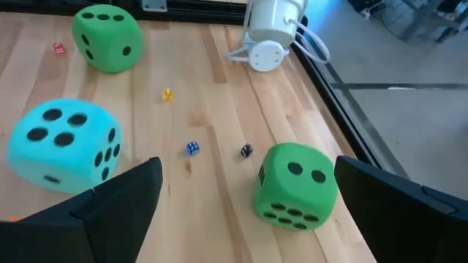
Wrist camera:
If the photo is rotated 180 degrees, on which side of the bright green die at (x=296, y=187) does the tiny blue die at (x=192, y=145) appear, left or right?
right
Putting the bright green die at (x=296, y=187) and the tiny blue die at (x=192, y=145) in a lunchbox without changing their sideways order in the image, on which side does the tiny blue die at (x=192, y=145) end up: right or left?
left
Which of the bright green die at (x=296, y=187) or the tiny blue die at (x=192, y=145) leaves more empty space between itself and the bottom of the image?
the tiny blue die
